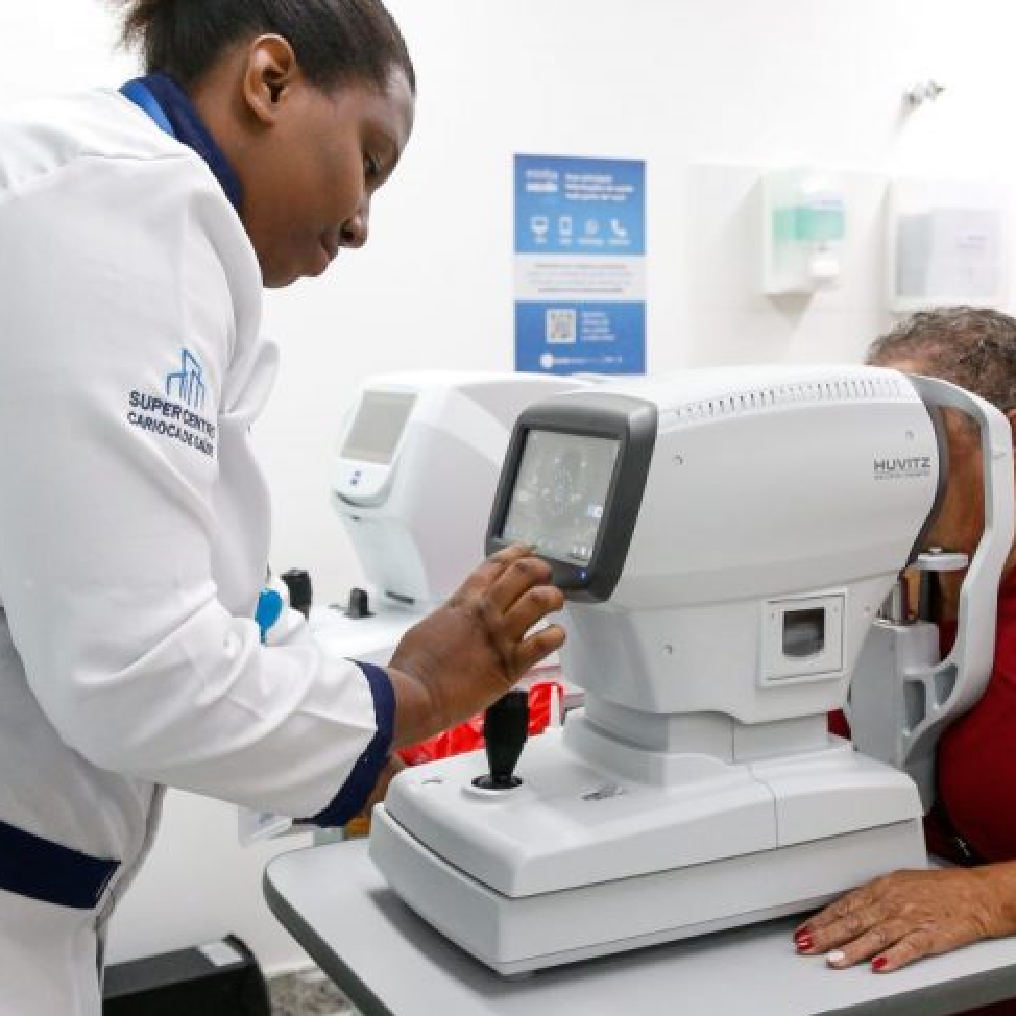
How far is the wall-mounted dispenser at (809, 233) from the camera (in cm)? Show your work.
Endpoints: (800, 169), (800, 297)
True span ≈ 28.4 cm
Apparent span = 297 - 169 = 128 px
Focal length ≈ 1390 px
Depth = focal length * true span / apparent span = 1390 * 28.4 / 128 = 308.4 cm
